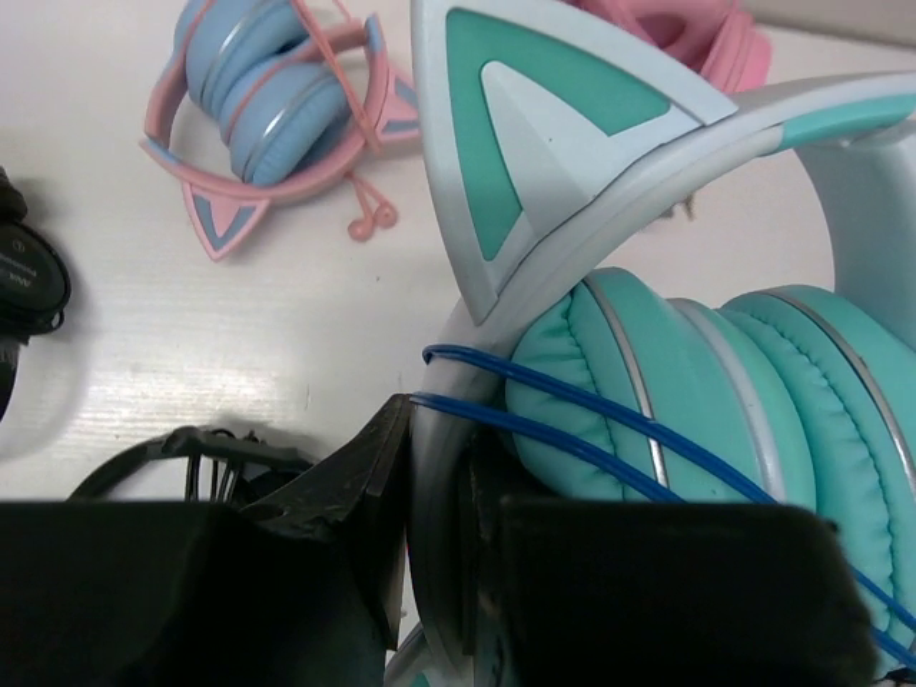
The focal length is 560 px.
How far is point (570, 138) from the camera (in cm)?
8.7
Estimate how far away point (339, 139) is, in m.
0.35
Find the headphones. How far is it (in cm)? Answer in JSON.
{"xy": [775, 397], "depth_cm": 9.7}
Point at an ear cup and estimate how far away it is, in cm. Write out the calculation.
Location: (301, 103)
Opposite edges: (234, 170), (335, 80)
Size in pixels = √((335 − 234)² + (170 − 80)²) = 135 px
Actual size ≈ 8.1 cm
Depth = focal length × actual size ÷ size in pixels = 560 × 8.1 ÷ 135 = 33.6 cm
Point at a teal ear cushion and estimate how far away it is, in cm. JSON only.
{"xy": [863, 490], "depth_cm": 9.4}
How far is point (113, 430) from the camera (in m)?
0.36
